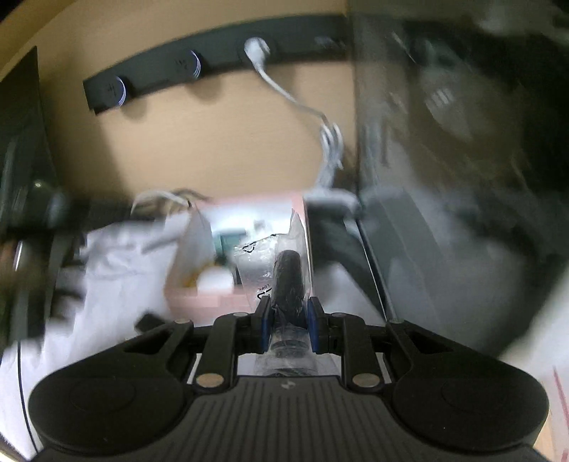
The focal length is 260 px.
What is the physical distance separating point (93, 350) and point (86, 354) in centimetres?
1.7

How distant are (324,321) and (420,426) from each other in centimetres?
6.2

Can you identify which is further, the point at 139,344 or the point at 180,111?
the point at 180,111

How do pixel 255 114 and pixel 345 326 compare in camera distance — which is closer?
pixel 345 326

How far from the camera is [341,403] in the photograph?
0.161 feet

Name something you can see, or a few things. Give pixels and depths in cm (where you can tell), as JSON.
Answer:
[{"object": "pink-edged open box", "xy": [208, 300], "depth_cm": 32.0}, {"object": "clear plastic bag", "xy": [289, 275]}]

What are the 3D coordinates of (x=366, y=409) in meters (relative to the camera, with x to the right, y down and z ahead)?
(0.017, 0.035, 0.047)

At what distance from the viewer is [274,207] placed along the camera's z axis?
18.05 inches

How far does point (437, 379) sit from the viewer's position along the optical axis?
0.169ft

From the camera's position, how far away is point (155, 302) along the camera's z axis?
38.7 centimetres

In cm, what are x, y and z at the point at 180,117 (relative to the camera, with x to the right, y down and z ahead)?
(-19.6, -23.1, 41.9)

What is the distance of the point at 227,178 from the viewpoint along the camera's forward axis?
1.633ft

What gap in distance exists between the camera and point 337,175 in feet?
1.516

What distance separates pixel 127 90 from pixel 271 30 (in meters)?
0.273

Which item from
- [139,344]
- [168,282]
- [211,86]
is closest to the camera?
[139,344]

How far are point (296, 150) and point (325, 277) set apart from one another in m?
0.236

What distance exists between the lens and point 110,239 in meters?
0.440

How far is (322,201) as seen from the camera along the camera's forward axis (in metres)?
0.453
